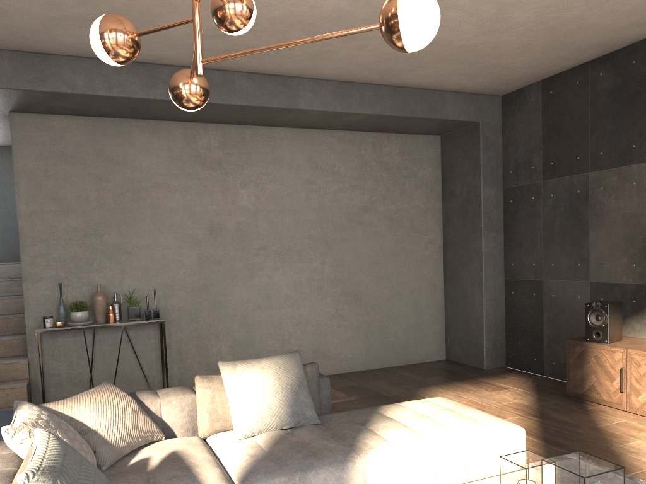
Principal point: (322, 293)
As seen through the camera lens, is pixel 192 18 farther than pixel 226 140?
No

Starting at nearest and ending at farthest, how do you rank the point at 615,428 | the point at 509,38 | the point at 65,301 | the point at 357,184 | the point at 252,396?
the point at 252,396
the point at 615,428
the point at 509,38
the point at 65,301
the point at 357,184

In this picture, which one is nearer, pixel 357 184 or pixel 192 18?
pixel 192 18

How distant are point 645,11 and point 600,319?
92.6 inches

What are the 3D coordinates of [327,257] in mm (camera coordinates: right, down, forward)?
(46, -400, 6264)

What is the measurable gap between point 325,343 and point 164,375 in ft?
5.90

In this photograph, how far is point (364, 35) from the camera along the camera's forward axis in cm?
431

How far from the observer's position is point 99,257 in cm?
533

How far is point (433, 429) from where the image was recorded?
3.15 metres

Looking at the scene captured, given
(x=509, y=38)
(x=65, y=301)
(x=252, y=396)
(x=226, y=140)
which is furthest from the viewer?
(x=226, y=140)

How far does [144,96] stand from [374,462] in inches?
142

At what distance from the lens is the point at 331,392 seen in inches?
219

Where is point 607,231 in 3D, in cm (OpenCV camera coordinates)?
(258, -56, 506)

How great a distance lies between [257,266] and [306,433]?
10.1ft

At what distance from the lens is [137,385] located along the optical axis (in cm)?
552

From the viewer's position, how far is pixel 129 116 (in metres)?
5.30

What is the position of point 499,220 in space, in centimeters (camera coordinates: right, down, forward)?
(198, -82, 626)

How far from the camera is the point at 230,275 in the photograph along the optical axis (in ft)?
19.2

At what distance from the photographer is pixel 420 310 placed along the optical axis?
6.79 meters

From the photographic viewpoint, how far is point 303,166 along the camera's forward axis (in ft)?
20.0

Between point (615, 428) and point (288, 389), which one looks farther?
point (615, 428)

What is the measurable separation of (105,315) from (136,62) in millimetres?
2270

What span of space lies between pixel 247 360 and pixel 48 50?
302cm
